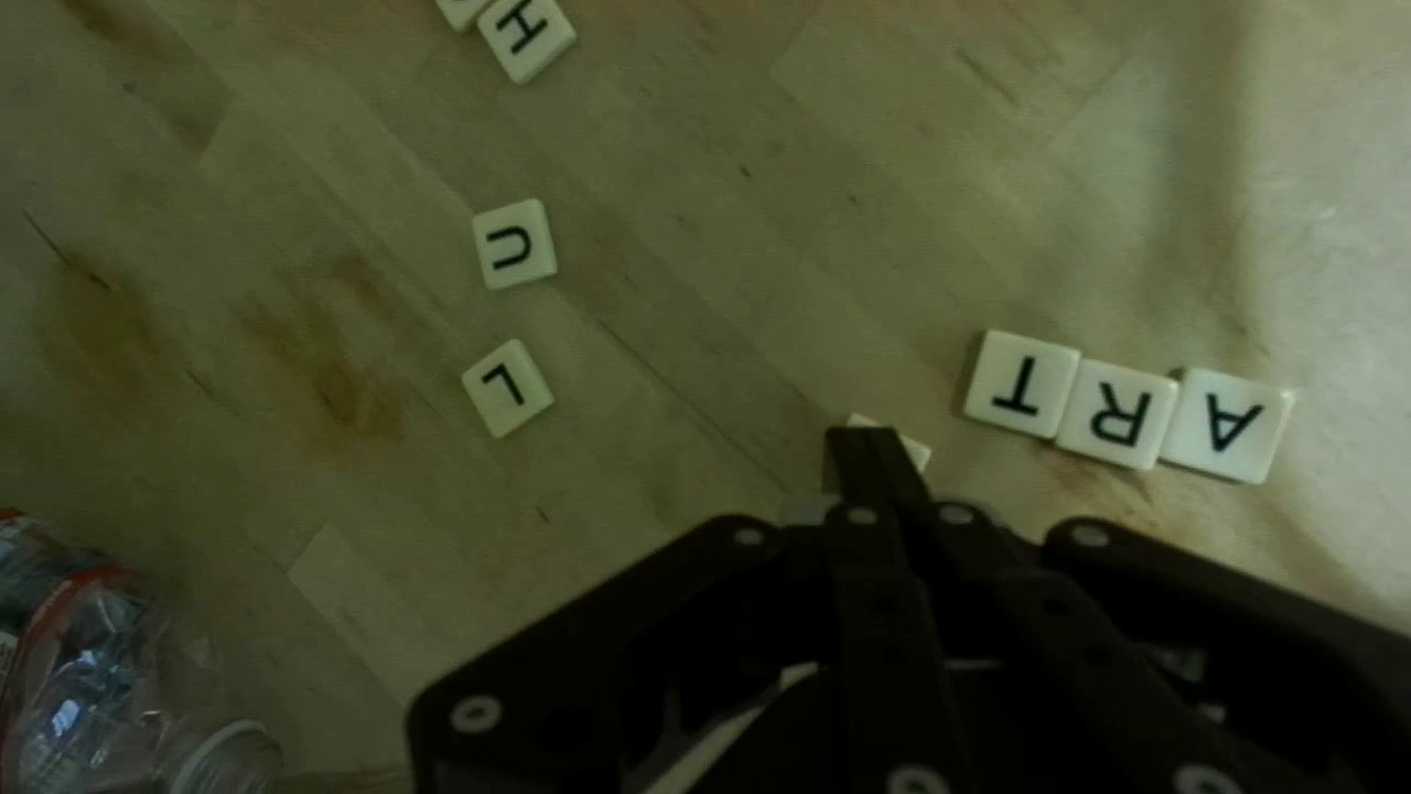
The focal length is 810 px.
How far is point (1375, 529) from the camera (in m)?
0.153
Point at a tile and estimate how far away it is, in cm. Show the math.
Pixel: (1231, 409)
Endpoints: (1215, 473), (1241, 379)
Apparent size = √((1241 - 1215)² + (473 - 379)²) = 98 px
Physical size ≈ 1.9 cm
Depth = focal length · physical size / apparent size = 810 · 1.9 / 98 = 15.7 cm
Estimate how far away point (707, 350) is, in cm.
18.9
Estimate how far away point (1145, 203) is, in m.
0.160
